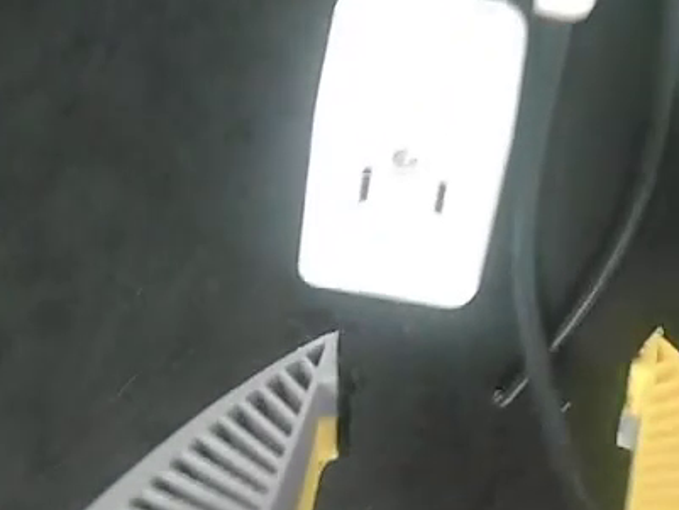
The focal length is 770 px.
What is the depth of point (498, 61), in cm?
10.6
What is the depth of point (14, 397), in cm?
15.2
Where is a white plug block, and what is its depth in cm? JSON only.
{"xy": [424, 63], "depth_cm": 10.5}
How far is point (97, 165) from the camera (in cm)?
13.3
